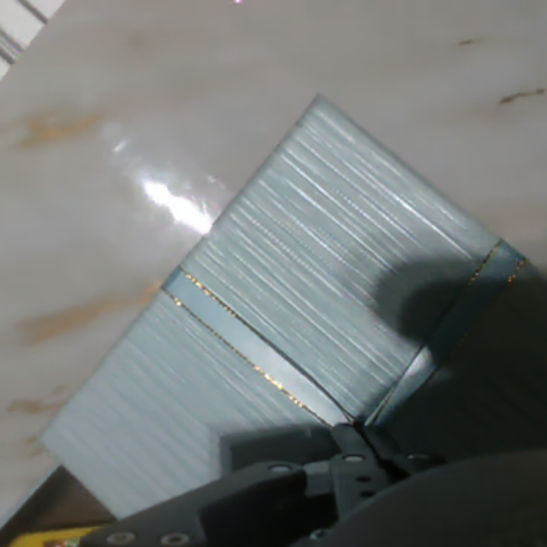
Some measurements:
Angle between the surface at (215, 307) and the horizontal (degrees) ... 6
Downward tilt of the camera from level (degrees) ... 89
